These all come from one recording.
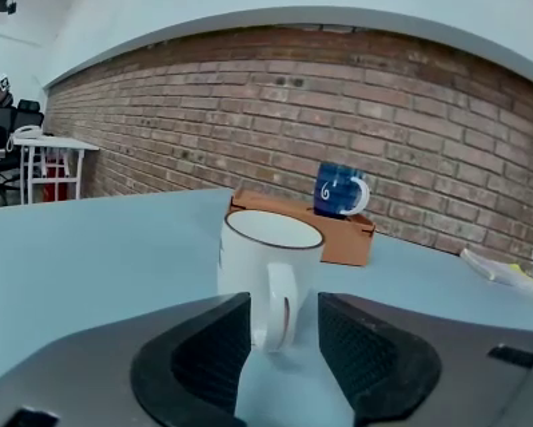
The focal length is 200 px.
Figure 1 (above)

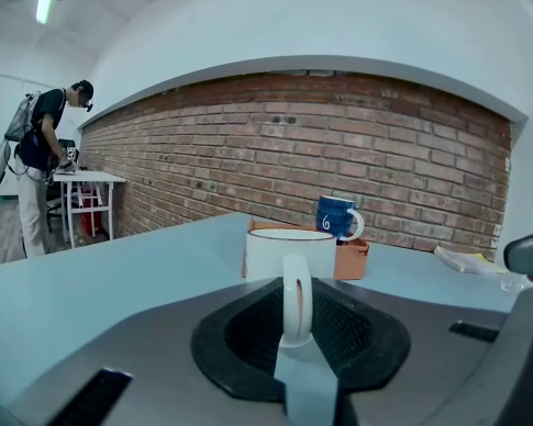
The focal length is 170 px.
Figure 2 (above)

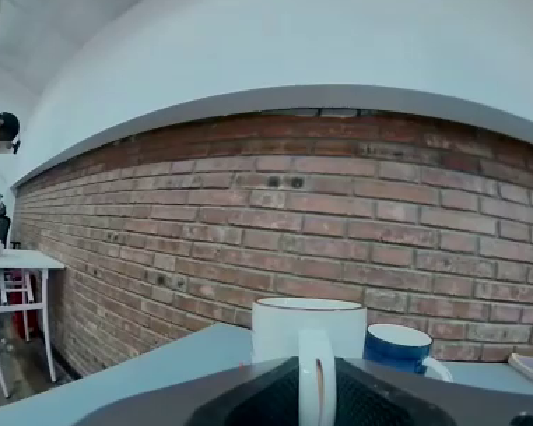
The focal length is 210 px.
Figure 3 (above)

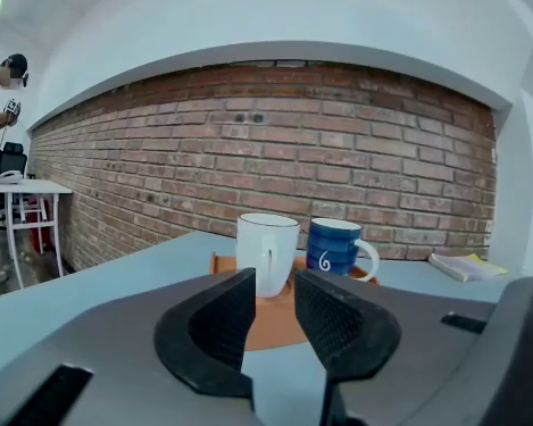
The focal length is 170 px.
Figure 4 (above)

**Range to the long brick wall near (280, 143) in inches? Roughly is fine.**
21 inches, roughly.

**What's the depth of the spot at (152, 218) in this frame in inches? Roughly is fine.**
It's roughly 27 inches from the lens.

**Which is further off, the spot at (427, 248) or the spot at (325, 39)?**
The farther one is the spot at (427, 248).

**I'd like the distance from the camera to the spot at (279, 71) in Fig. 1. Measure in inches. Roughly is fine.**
About 25 inches.

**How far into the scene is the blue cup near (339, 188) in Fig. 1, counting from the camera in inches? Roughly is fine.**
The depth is 12 inches.

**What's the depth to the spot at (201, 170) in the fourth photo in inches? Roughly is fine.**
It's about 24 inches away.

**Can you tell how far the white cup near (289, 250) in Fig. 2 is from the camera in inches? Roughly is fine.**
It's 4 inches away.

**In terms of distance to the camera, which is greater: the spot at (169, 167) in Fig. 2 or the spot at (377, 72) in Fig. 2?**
That would be the spot at (169, 167) in Fig. 2.

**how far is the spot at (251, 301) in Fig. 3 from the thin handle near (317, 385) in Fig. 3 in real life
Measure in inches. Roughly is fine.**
They're about 21 inches apart.

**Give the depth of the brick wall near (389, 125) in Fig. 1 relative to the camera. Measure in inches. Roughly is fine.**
21 inches or so.

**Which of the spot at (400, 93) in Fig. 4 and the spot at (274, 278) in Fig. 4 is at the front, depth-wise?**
Closer: the spot at (274, 278) in Fig. 4

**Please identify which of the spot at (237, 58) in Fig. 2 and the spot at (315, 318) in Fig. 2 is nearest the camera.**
The nearer one is the spot at (315, 318) in Fig. 2.

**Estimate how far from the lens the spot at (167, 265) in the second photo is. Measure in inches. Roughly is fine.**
I'd estimate 11 inches.

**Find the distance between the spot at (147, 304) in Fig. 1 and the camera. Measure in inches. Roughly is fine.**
Its depth is about 6 inches.

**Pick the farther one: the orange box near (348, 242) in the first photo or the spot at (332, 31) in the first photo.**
The spot at (332, 31) in the first photo is further.

